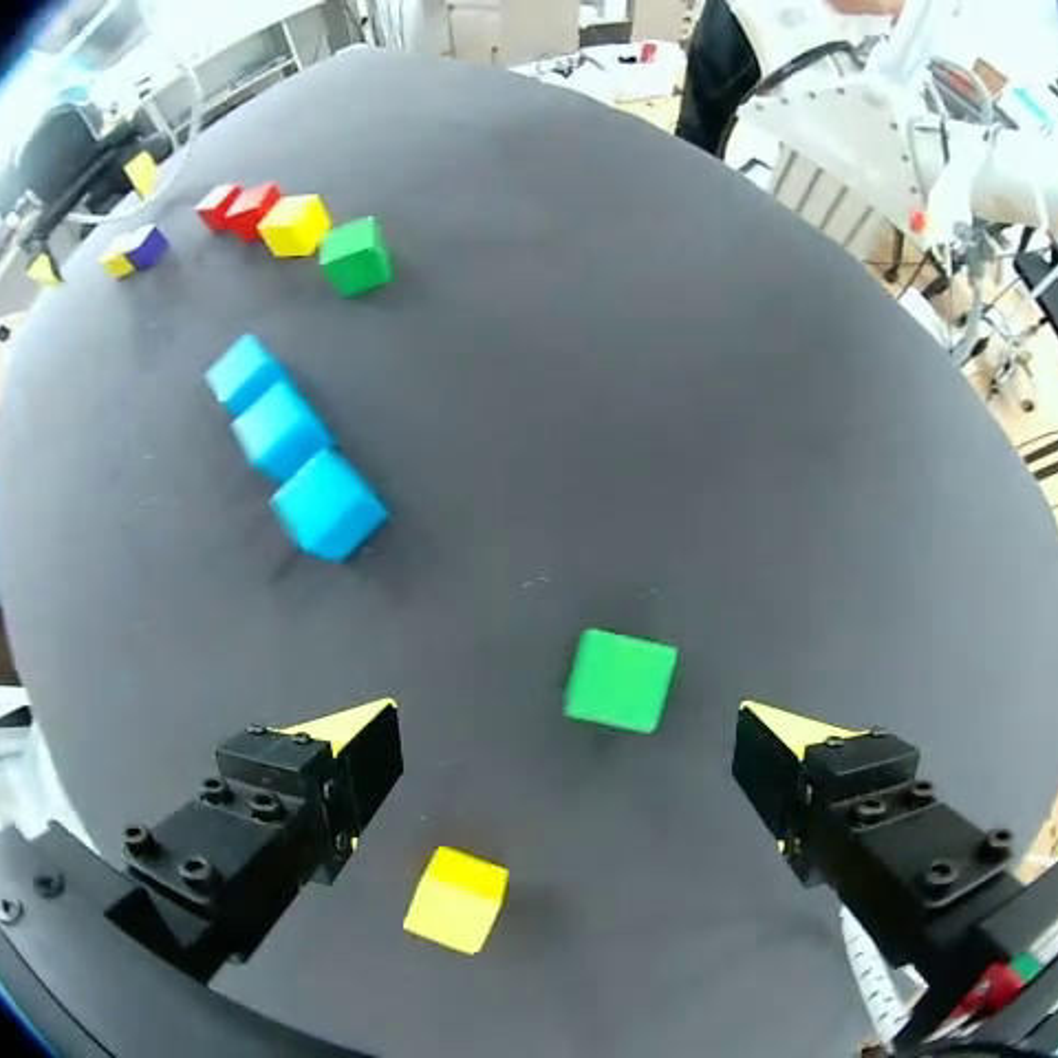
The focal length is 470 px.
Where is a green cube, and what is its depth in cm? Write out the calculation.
Position in the image: (624, 679)
Opposite edges: (609, 726), (630, 635)
Apparent size = √((630 - 609)² + (726 - 635)²) = 93 px
Actual size ≈ 3.2 cm
Depth = focal length × actual size / apparent size = 470 × 3.2 / 93 = 16.2 cm
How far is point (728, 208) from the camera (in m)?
0.24
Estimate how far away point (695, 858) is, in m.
0.16
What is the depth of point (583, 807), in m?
0.17
